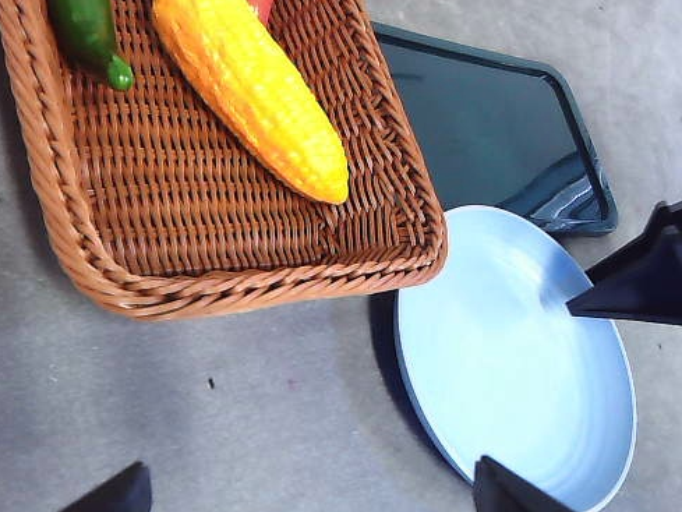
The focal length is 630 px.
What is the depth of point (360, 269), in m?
0.289
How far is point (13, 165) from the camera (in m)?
0.287
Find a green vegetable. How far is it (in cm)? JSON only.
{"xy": [88, 29], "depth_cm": 28.5}
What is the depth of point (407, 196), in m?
0.338
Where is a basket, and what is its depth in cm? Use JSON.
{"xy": [264, 274], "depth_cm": 26.0}
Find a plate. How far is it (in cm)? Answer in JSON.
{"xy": [513, 366], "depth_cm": 41.7}
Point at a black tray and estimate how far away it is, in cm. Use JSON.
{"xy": [484, 122], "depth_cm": 49.5}
